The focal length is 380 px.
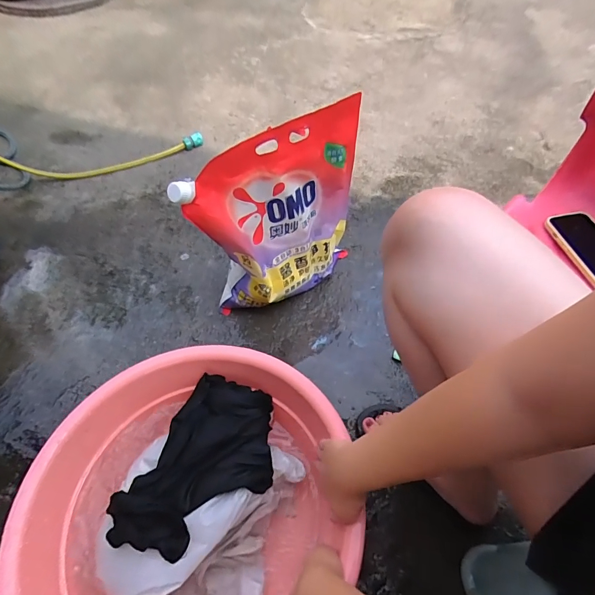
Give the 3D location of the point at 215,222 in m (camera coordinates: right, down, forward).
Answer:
(-0.131, -0.121, 0.608)

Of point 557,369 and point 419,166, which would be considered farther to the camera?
point 419,166

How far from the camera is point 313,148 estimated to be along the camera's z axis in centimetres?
63.0

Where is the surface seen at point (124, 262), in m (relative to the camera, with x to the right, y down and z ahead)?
(-0.397, -0.081, 0.870)

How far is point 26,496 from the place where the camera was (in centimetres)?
50.3

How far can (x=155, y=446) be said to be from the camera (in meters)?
0.60

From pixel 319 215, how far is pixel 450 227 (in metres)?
0.38

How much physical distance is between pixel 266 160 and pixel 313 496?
532mm

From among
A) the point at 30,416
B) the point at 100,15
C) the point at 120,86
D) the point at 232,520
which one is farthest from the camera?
the point at 100,15

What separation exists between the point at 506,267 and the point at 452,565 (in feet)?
1.52

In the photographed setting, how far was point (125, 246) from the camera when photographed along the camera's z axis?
89.1 cm

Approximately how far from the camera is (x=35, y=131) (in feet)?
3.57

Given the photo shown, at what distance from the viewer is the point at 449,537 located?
58.3 centimetres

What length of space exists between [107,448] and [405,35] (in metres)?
1.69

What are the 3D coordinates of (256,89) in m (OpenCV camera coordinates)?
(-0.136, -0.680, 1.242)

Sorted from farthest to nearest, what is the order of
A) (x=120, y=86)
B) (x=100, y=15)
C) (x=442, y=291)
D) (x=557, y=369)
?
(x=100, y=15)
(x=120, y=86)
(x=442, y=291)
(x=557, y=369)

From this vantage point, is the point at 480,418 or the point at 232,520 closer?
the point at 480,418

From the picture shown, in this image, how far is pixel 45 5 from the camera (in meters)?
1.45

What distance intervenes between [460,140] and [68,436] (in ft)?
3.94

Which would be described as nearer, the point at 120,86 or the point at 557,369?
the point at 557,369

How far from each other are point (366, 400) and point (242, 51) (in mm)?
1292

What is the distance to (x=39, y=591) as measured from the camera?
1.488ft

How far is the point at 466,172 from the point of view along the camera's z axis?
3.466 feet
